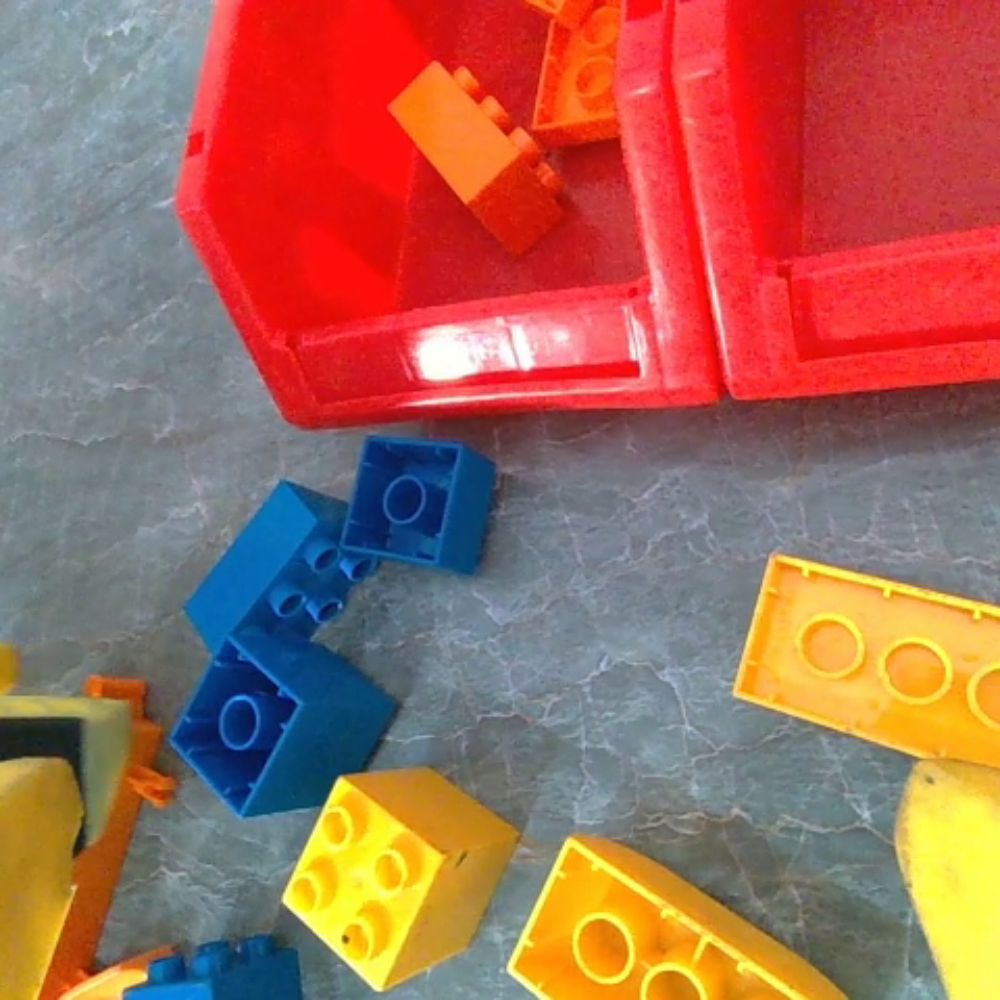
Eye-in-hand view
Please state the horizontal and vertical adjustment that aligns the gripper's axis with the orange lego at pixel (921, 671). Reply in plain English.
To center the orange lego at pixel (921, 671) on the tool axis, the gripper moves 8.5 cm right and 2.8 cm down.

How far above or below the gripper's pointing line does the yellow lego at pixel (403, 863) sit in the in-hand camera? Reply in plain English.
Seen from the wrist camera, the yellow lego at pixel (403, 863) sits off the gripper axis vertically, at 7.0 cm down.

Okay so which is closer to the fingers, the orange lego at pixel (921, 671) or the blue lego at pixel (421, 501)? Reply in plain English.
Looking at the orange lego at pixel (921, 671) and the blue lego at pixel (421, 501), the one closer to the robot's fingers is the orange lego.

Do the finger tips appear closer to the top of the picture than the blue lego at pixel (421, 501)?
No.

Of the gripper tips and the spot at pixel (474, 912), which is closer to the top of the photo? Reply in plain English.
The gripper tips are closer to the top edge than the spot at pixel (474, 912).

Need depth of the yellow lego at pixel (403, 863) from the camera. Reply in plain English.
As far as I can tell, the yellow lego at pixel (403, 863) is 16.7 cm from the camera.

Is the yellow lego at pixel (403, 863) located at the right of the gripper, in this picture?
No

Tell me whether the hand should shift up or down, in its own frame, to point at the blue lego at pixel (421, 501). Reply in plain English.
In gripper coordinates, the vertical direction toward the blue lego at pixel (421, 501) is down.

